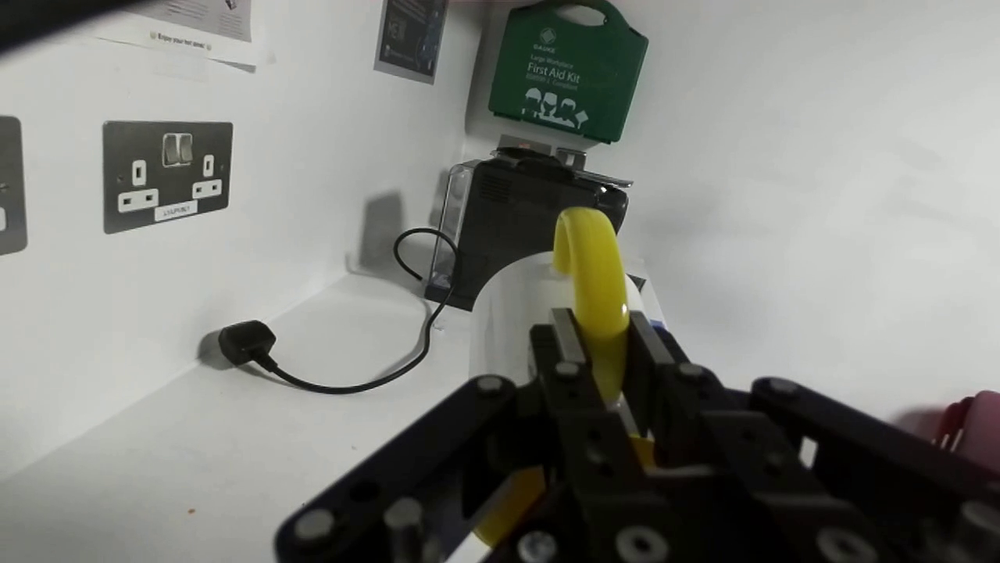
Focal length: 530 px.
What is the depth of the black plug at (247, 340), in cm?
55.6
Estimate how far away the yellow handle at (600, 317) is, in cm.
17.4
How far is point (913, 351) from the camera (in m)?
1.41
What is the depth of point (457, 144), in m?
1.42
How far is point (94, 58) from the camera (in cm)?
36.6
